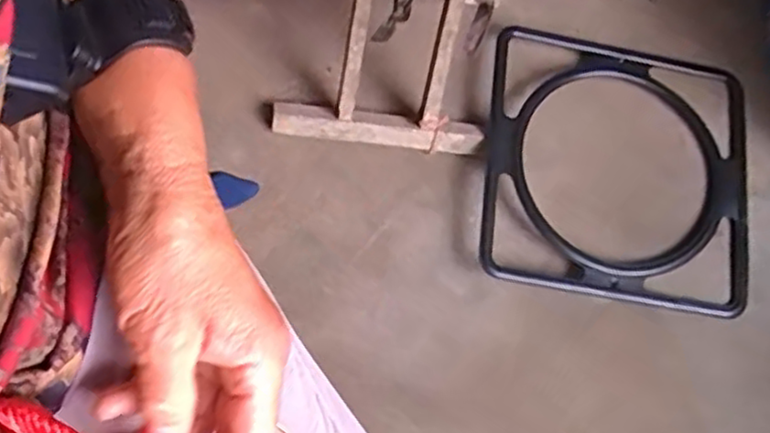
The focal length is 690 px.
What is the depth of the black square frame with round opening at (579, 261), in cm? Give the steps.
Opposite edges: (616, 46), (616, 301)
True size ≈ 30.4 cm
Size in the image = 301 - 46 = 255 px
Depth = focal length · true size / size in the image = 690 · 30.4 / 255 = 82.3 cm
